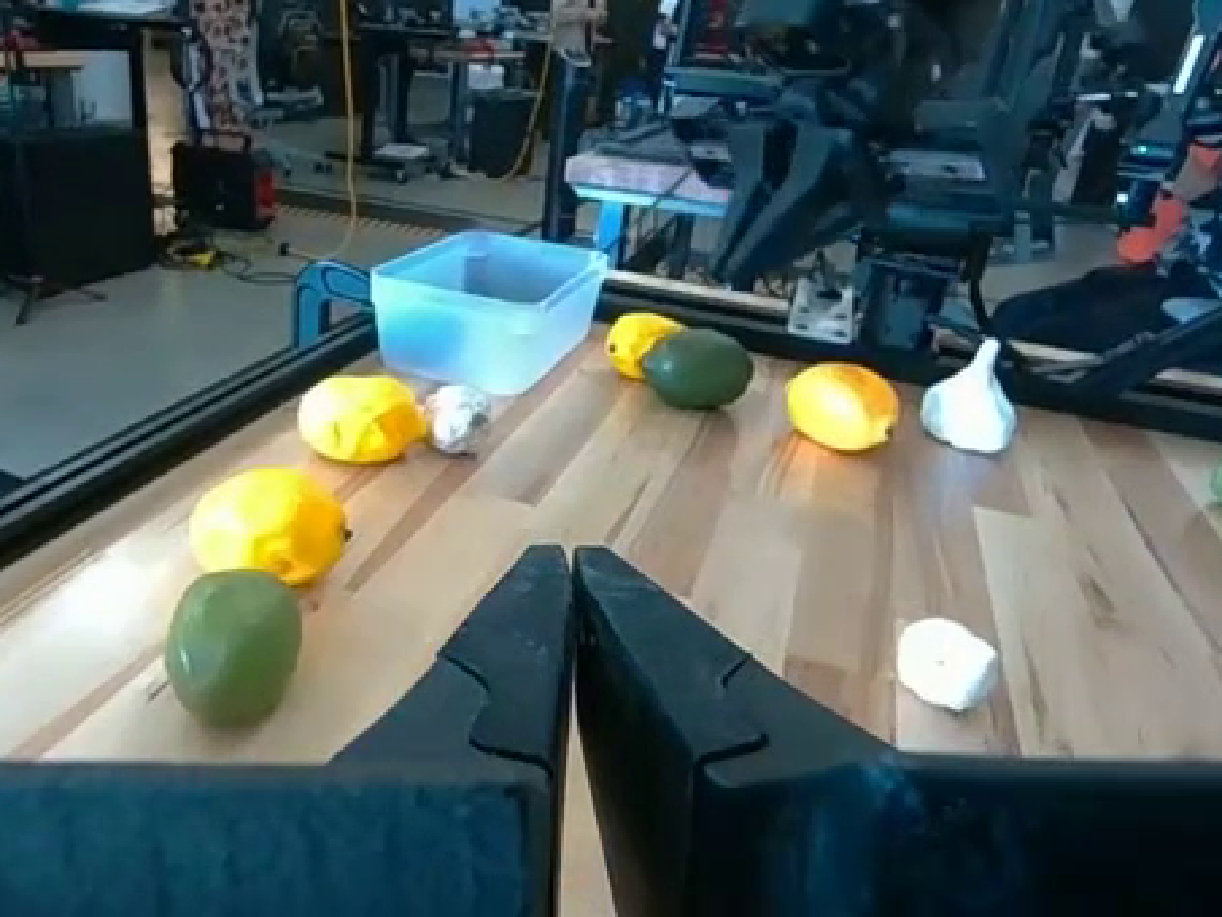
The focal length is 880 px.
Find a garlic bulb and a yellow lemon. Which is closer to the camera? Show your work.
Garlic bulb: at (967, 408), depth ≈ 56.5 cm
Yellow lemon: at (265, 521), depth ≈ 35.3 cm
Depths: 35.3 < 56.5
Closer to the camera: yellow lemon
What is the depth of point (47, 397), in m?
2.54
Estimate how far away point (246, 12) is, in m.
4.60
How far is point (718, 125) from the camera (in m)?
0.45
